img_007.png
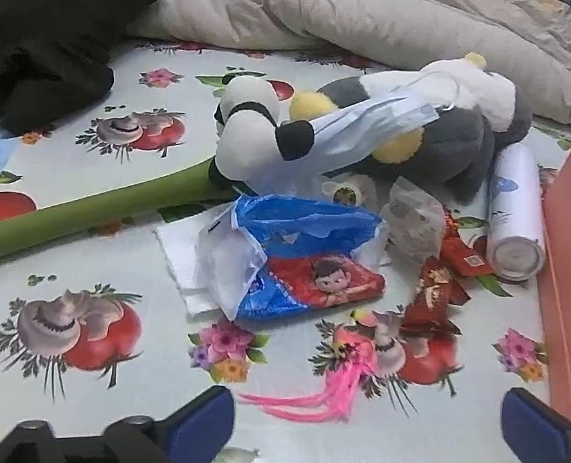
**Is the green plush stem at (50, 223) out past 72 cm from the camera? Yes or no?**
No.

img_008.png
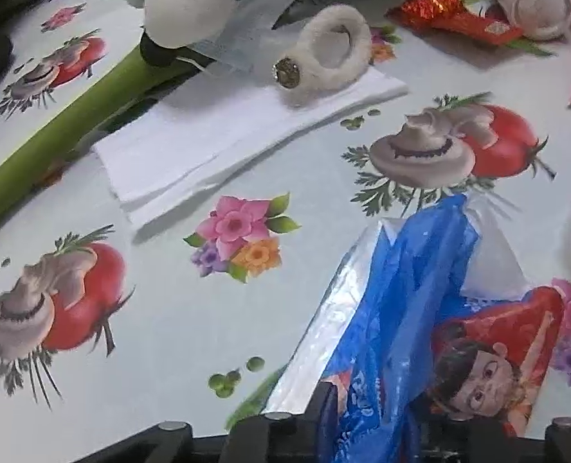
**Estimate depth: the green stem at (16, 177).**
Looks like 29.6 cm.

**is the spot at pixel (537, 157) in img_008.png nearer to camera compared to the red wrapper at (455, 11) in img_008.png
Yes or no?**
Yes.

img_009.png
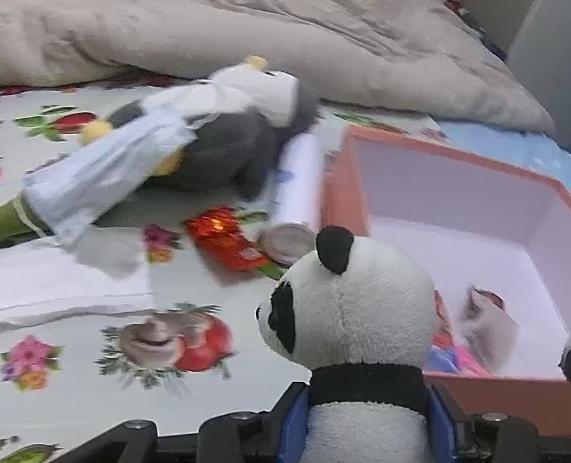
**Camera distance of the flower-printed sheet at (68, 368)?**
Roughly 36.7 cm.

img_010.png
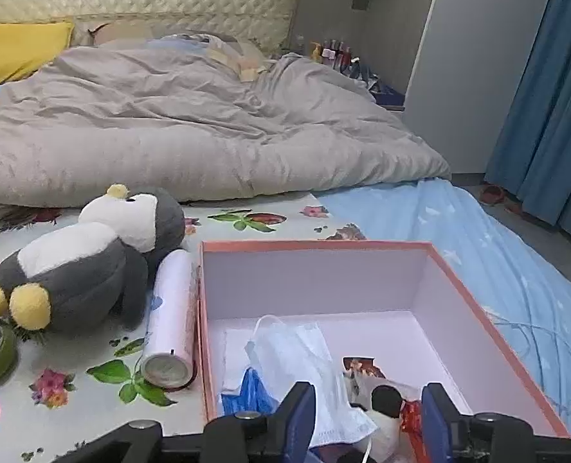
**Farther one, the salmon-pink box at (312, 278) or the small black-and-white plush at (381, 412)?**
The salmon-pink box is deeper.

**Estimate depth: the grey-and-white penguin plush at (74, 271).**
It's about 50.3 cm away.

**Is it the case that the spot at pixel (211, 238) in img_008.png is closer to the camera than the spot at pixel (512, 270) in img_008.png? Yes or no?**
No.

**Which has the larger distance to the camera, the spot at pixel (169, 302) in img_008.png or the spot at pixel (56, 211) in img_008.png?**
The spot at pixel (56, 211) in img_008.png is deeper.

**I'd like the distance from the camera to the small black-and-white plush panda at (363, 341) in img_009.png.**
The camera is 13.7 cm from the small black-and-white plush panda at (363, 341) in img_009.png.

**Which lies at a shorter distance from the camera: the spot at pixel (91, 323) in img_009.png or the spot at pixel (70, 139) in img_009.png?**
Should be the spot at pixel (91, 323) in img_009.png.

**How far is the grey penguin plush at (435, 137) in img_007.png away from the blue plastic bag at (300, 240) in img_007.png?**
That's roughly 16.1 cm.

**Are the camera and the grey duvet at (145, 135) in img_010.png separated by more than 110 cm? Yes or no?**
No.

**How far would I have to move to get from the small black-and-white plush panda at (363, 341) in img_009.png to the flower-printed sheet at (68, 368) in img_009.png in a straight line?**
32.1 cm

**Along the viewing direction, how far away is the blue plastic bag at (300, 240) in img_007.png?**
Depth: 37.3 cm.

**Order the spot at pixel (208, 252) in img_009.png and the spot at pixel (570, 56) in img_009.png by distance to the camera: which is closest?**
The spot at pixel (208, 252) in img_009.png is closest.

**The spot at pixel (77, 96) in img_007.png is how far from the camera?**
I'd say 51.5 cm.

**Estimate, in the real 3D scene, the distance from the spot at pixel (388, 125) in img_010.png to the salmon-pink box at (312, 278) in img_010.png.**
Around 74.5 cm.

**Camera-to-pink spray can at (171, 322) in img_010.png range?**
Maybe 53.9 cm.

